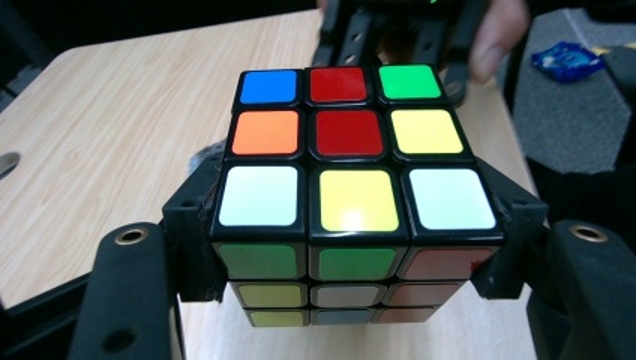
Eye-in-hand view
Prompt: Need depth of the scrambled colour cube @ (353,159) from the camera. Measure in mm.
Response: Somewhere near 75 millimetres.

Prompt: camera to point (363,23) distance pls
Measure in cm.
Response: 15.1 centimetres or so.

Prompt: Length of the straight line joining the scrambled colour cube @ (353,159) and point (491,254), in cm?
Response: I get 3.6 centimetres.

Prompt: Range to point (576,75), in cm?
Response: The camera is 120.4 centimetres from point (576,75).

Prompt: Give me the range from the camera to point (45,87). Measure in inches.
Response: 17.9 inches or so.

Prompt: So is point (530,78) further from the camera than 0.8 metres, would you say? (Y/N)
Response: Y

